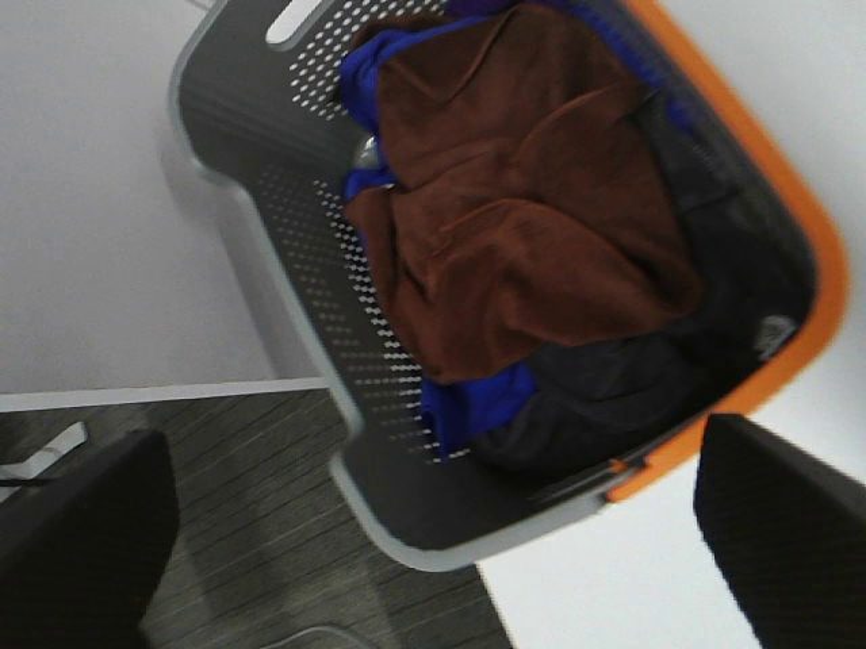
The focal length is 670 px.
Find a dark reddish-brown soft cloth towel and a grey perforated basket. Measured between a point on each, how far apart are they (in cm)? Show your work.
Dark reddish-brown soft cloth towel: at (524, 233), depth ~ 43.0 cm
Grey perforated basket: at (260, 121), depth ~ 50.5 cm
Offset in the image plane ~ 20.9 cm
Depth offset = 50.5 - 43.0 = 7.5 cm
Straight-line distance = sqrt(offset in the image plane**2 + depth offset**2) = sqrt(20.9**2 + 7.5**2) = 22.2 cm
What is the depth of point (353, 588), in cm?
139.1
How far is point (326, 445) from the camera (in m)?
1.450
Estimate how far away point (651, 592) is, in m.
0.453
